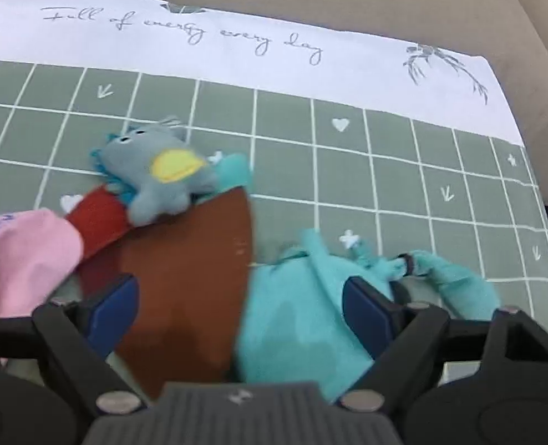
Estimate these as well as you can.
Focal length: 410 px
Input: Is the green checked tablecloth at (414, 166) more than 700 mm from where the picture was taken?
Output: no
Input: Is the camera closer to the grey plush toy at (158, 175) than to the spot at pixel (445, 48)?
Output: yes
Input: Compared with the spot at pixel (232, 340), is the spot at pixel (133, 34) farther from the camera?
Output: yes
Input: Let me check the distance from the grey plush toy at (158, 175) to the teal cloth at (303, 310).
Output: 109 mm
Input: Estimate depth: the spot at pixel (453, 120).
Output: 366 mm
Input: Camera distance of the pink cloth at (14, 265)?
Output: 203 mm
